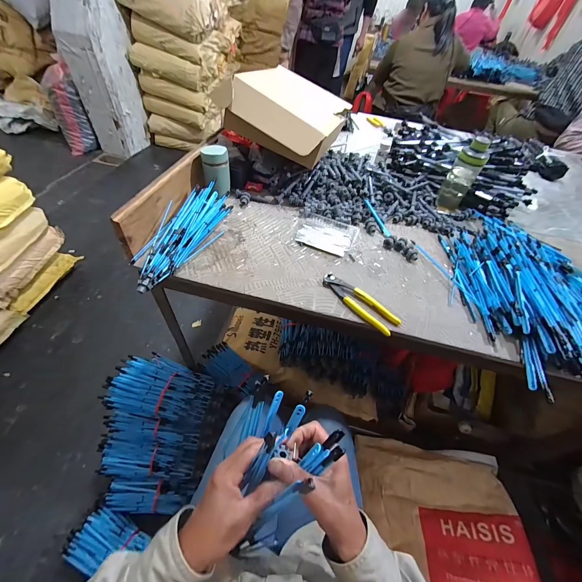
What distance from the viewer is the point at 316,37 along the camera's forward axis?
6.056ft

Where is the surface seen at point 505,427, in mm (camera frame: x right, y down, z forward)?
(826, 524, 1033)

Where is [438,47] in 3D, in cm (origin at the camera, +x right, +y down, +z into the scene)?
(77.0, -127.2, 140.2)

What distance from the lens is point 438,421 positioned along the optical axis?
0.935m

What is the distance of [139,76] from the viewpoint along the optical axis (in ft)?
6.406

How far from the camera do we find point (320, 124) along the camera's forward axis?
0.677 metres

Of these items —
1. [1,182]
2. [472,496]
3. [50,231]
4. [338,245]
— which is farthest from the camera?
[50,231]

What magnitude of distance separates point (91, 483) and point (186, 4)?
8.330 feet

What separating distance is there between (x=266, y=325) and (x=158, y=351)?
0.518m

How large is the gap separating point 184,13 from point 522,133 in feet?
7.189

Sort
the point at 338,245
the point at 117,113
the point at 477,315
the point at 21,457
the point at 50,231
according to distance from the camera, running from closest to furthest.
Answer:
the point at 477,315 → the point at 338,245 → the point at 21,457 → the point at 50,231 → the point at 117,113

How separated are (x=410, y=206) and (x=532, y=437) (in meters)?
0.943

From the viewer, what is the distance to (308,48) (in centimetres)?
189.1

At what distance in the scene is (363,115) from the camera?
1186mm

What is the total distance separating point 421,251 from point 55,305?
1557 mm

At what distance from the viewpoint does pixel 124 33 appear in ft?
5.853

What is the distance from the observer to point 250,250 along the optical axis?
0.597m

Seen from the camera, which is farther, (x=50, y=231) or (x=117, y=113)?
(x=117, y=113)

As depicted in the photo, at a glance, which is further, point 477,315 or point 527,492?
point 527,492

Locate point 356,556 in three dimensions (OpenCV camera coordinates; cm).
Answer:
(6.5, 26.6, 27.0)

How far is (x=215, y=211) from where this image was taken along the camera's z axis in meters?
0.630

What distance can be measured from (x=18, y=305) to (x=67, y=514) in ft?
2.814

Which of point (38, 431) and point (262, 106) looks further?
point (38, 431)
